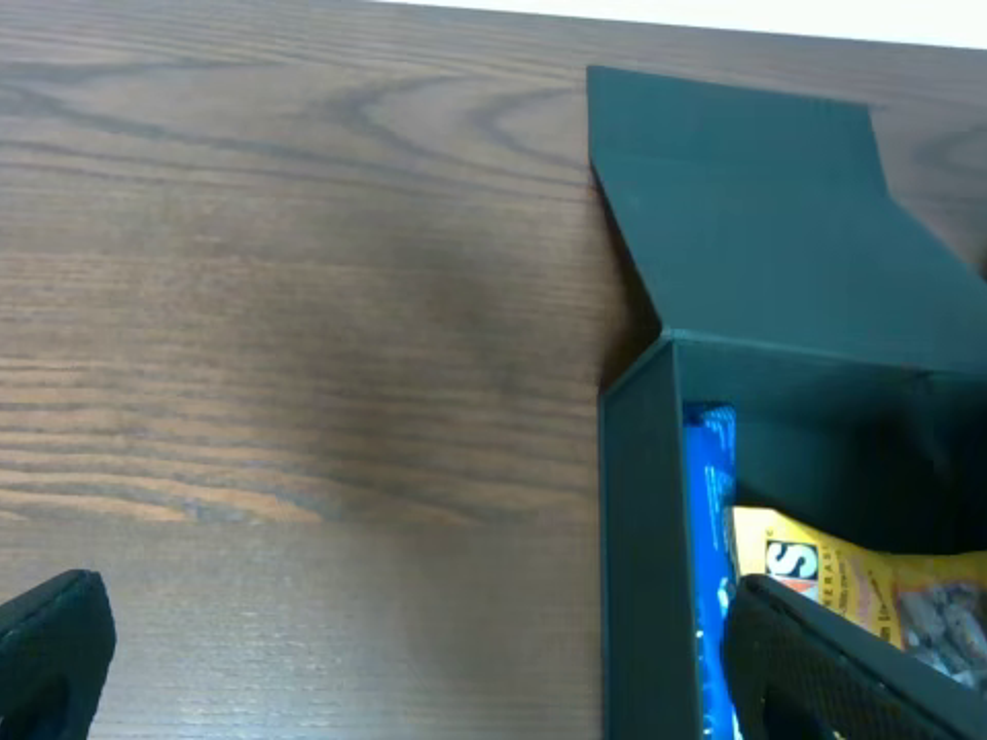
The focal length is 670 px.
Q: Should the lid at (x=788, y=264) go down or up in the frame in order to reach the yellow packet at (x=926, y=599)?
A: down
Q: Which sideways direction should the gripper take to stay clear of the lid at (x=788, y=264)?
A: left
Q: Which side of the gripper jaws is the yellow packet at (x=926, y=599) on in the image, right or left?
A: right
